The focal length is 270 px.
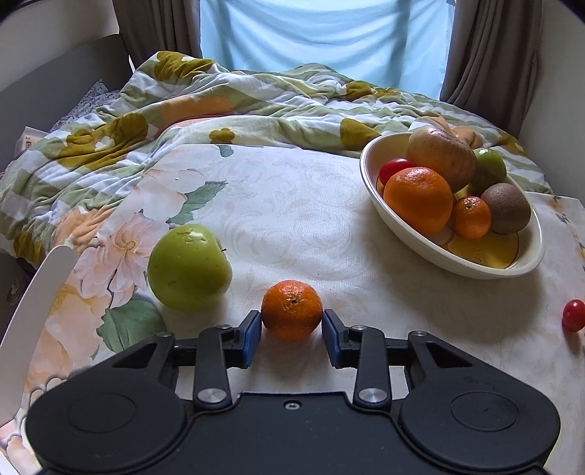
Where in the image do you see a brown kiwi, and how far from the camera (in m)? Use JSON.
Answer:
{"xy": [506, 208], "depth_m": 0.185}

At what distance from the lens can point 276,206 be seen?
0.764 feet

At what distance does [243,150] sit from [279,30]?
1261 millimetres

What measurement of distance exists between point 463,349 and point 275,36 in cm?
150.9

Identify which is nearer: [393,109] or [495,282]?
[495,282]

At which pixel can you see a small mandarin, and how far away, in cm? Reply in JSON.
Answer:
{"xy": [472, 217], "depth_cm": 18.4}

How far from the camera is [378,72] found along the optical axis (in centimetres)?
111.9

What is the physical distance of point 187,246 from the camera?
14.7 centimetres

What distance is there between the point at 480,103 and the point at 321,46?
84.8 cm

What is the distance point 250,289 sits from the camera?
0.597ft

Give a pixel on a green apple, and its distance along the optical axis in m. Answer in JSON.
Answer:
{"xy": [188, 267], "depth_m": 0.145}

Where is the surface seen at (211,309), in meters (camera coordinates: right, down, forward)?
(-0.054, 0.036, 0.172)

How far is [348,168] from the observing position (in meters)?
0.269

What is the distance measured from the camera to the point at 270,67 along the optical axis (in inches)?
47.13

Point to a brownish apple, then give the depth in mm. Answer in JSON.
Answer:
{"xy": [441, 159], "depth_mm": 199}

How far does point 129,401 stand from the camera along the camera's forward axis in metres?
0.052

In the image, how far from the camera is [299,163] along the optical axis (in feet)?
0.900

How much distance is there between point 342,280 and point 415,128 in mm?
651

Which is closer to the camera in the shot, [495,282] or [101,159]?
[495,282]

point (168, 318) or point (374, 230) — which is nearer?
point (168, 318)

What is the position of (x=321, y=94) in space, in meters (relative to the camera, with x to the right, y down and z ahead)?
(0.100, -0.571, 0.844)

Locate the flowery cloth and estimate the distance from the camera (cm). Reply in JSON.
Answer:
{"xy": [293, 205], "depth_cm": 23.4}

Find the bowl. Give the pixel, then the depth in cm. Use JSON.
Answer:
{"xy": [431, 252], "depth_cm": 16.6}
